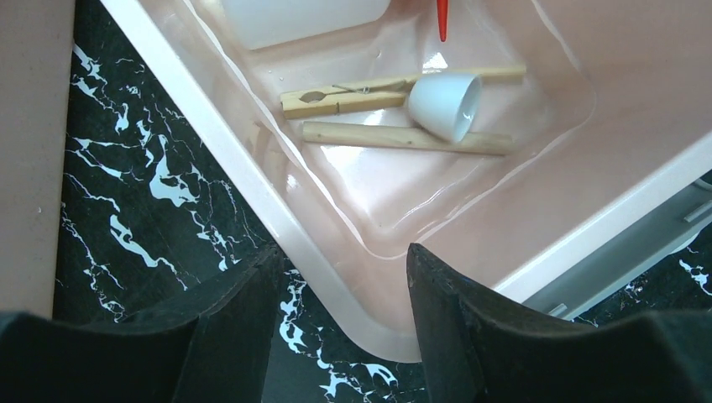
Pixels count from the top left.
* **camera depth of the white squeeze bottle:** 9.3 inches
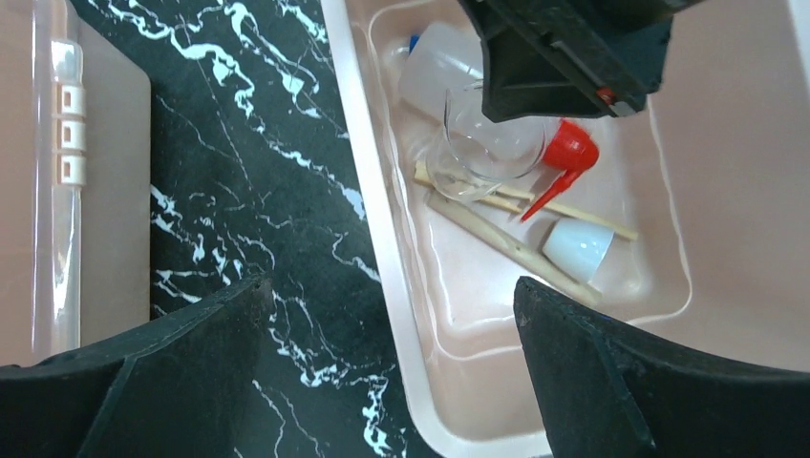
* **camera depth of the small white cup:** 11.4 inches
